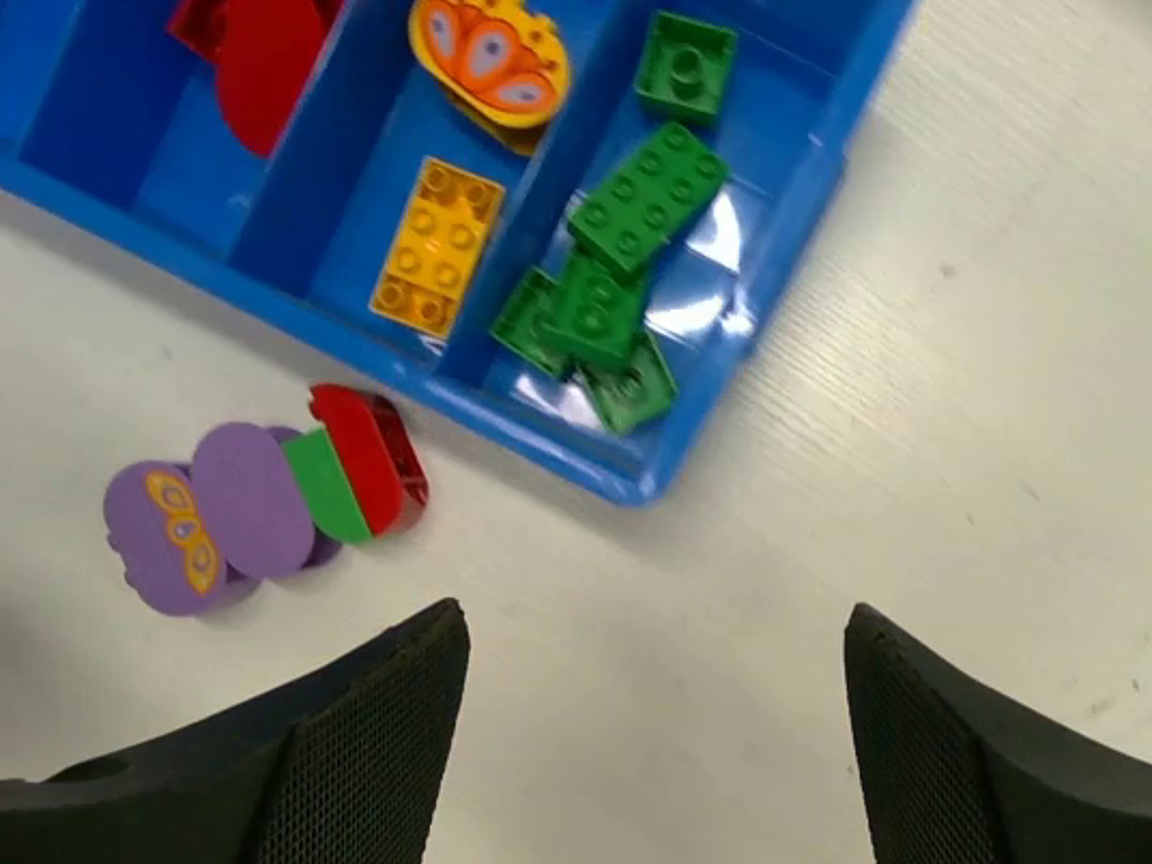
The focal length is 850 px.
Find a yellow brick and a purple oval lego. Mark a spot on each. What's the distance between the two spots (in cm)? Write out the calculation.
Yellow brick: pixel (452, 213), depth ≈ 32.2 cm
Purple oval lego: pixel (261, 525), depth ≈ 32.5 cm
Difference across the image ≈ 14.1 cm
Depth difference = 32.5 - 32.2 = 0.3 cm
Total distance = √(difference across the image² + depth difference²) = √(14.1² + 0.3²) = 14.1 cm
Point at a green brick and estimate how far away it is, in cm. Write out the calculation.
Pixel: (671, 177)
Edge pixels: (618, 170), (680, 229)
Size in pixels = √((680 - 618)² + (229 - 170)²) = 86 px
True size ≈ 3.2 cm
Depth = focal length × true size / size in pixels = 850 × 3.2 / 86 = 31.6 cm
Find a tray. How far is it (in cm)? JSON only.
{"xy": [117, 140], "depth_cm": 32.2}
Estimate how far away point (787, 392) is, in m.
0.350
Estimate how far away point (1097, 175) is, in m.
0.341
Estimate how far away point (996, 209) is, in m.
0.343
